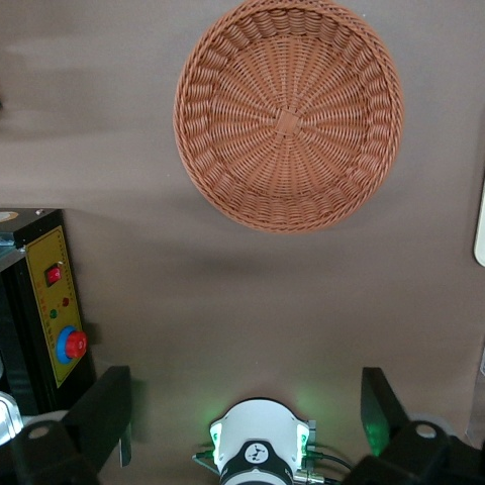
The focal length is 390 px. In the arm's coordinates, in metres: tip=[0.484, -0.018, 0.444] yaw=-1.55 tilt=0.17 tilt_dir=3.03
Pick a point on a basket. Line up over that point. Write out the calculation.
Basket: at (290, 110)
Going straight down, the gripper lands at: (274, 184)
Error right in the picture ≈ 0.022 m
Error up in the picture ≈ 0.103 m
Picture right, in the arm's axes = (cos(yaw), sin(yaw)) = (cos(-1.55), sin(-1.55)) = (0.021, -1.000)
Picture up, in the arm's axes = (-sin(yaw), cos(yaw)) = (1.000, 0.021)
Move = error right · picture right + error up · picture up = 0.022 · (0.021, -1.000) + 0.103 · (1.000, 0.021) = (0.103, -0.020) m
New position = tip + move = (0.484, -0.018) + (0.103, -0.020) = (0.587, -0.038) m
Length of the move = √(0.103² + (-0.020)²) = 0.105 m
Lined up already (within 0.02 m)? 0.105 ≥ 0.02, so no
